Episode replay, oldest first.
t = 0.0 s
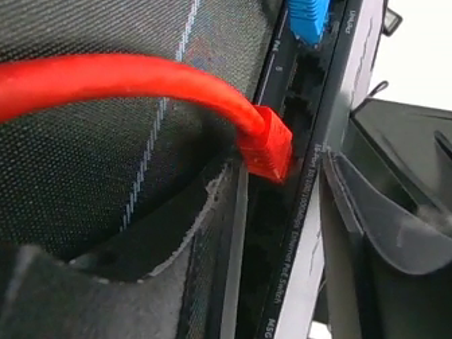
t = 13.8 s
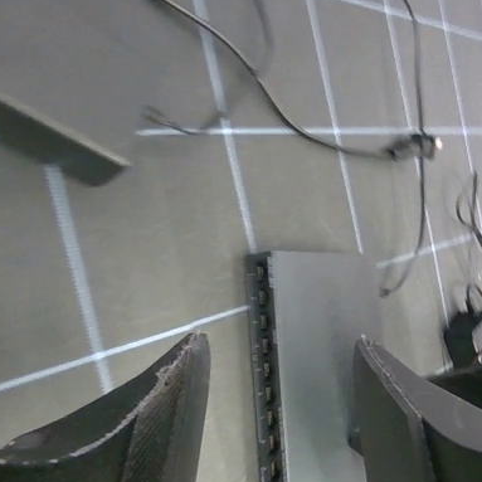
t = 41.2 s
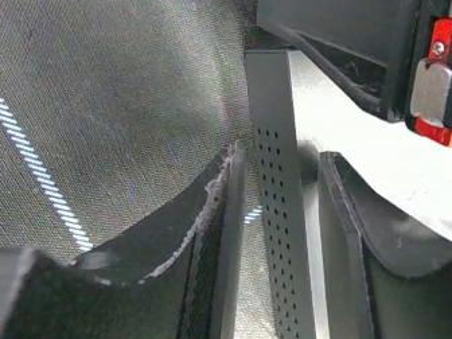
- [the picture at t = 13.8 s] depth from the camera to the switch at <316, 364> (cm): 30.4
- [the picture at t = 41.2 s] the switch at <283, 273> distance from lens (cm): 16.5
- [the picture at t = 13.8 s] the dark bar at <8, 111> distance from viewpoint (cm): 19.2
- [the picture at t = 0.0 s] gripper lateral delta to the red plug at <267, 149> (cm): left 0.3
